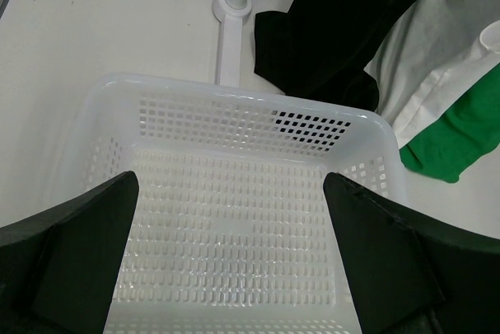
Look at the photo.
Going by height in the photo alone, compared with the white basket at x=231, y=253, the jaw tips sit higher.
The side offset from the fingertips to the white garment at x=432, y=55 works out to 25 centimetres right.
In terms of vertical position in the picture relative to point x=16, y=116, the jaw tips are further down.
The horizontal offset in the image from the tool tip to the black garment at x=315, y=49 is 11 centimetres right.
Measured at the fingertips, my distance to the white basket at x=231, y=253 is 26 centimetres.
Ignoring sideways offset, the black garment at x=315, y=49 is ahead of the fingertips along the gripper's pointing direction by 29 centimetres.
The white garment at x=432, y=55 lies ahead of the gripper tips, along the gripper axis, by 27 centimetres.
